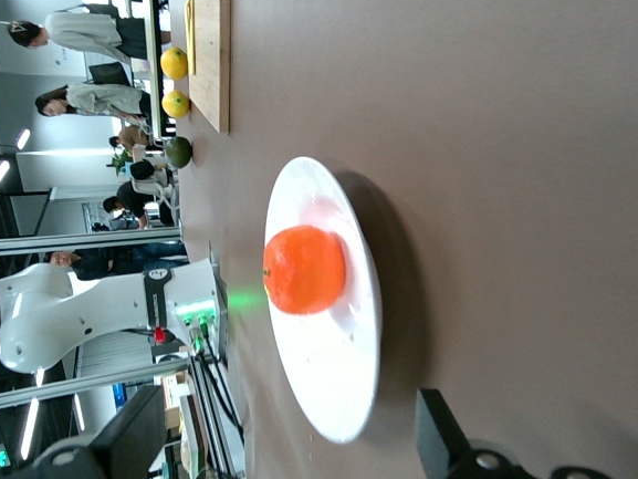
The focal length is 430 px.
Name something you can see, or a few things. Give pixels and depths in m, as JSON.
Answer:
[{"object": "orange", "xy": [303, 268], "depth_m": 0.317}, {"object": "plate", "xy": [326, 389], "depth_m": 0.347}]

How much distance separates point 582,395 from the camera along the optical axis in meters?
0.17

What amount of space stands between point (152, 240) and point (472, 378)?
1.53 metres

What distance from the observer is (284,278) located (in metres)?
0.32

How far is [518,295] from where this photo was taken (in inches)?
7.55

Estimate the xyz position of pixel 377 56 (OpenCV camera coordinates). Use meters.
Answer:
(0.038, -0.118, 0.277)

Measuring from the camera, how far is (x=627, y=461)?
15.3cm

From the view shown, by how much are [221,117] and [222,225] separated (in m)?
0.22

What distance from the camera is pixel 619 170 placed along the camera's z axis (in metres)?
0.15

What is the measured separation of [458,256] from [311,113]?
216 millimetres

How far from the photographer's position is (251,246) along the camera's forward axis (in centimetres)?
63.5

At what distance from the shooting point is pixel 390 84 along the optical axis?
26.7cm

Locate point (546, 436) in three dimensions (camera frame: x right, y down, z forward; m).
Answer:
(0.100, 0.086, 0.184)

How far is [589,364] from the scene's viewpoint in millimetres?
163

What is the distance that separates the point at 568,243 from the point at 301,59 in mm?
305

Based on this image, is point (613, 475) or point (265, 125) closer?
point (613, 475)

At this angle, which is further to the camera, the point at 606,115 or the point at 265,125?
the point at 265,125

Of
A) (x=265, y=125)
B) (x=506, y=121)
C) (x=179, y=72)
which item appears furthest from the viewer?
(x=179, y=72)
